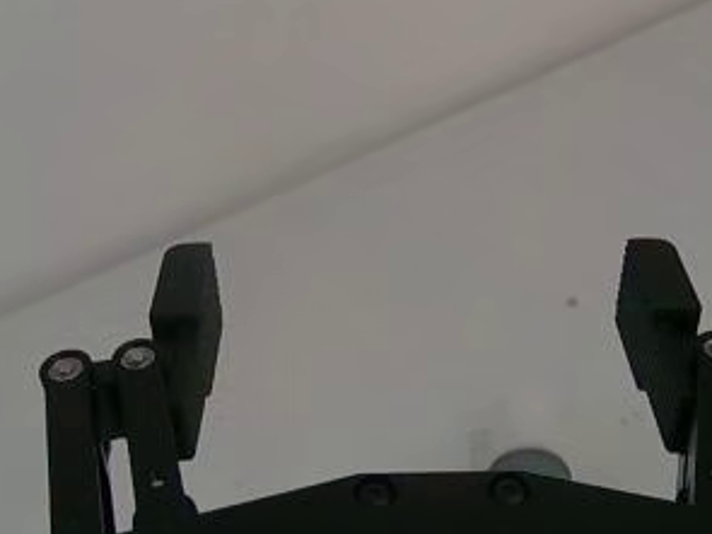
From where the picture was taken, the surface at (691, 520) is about 4.4 inches away.
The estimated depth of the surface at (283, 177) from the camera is 19.9 inches.
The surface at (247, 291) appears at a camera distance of 17.8 inches.
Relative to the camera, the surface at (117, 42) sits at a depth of 16.5 inches.
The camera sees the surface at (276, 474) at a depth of 14.1 inches.
